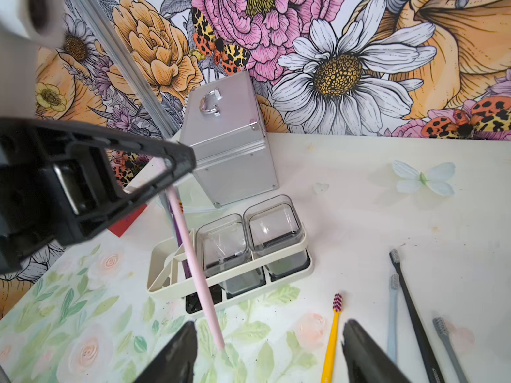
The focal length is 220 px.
Question: on the wrist cam picture how far up or down is the black toothbrush at [432, 370] from where the fingers aim
Answer: 187 millimetres down in the wrist view.

Question: what sideways move puts the gripper in line with the black toothbrush at [432, 370]?
Answer: I'd say 189 millimetres right.

Question: In gripper-forward terms, how far away is the black toothbrush at [432, 370] from the tips?
Answer: Approx. 86 millimetres.

Question: Along the gripper's forward direction, how far do the fingertips have left to the yellow toothbrush at [328, 365]?
Answer: 105 millimetres or so.

Question: Which way is the yellow toothbrush at [328, 365] from the gripper, left or right?
Answer: Right.

